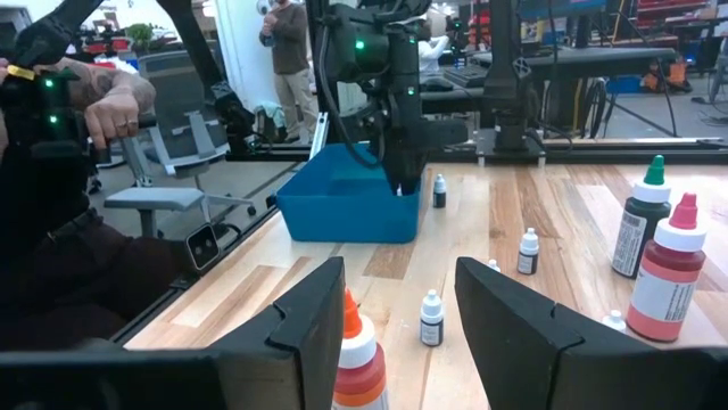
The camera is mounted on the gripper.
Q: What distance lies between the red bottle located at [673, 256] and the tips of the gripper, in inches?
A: roughly 10.4 inches
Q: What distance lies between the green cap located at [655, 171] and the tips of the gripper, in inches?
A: roughly 13.4 inches
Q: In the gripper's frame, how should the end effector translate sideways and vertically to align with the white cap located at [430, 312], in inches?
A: right by 1.7 inches, down by 5.1 inches
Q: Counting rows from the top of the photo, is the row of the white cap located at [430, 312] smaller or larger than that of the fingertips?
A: larger
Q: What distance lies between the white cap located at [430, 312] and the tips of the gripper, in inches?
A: roughly 8.2 inches
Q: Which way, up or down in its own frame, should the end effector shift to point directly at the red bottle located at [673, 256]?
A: down
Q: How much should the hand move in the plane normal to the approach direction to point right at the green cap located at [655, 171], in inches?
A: right by 10.0 inches, down by 1.2 inches
